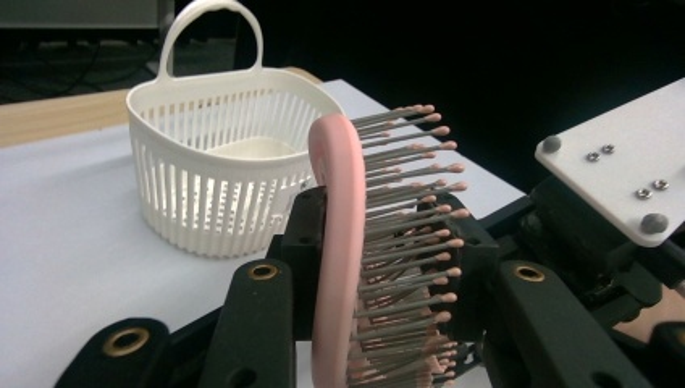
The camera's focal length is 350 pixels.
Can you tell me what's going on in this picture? A black gripper is holding a pink hairbrush above a white surface, with a white slatted plastic basket standing behind it.
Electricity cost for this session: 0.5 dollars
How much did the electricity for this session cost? 0.5 dollars
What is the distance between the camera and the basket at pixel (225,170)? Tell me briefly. About 207 mm from the camera.
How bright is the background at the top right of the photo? Very dark, almost black
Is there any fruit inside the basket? No, there's no fruit to be seen in the basket.
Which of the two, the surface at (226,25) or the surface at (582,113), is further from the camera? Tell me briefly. The surface at (226,25), I'd say.
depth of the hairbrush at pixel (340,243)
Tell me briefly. Depth: 70 mm.
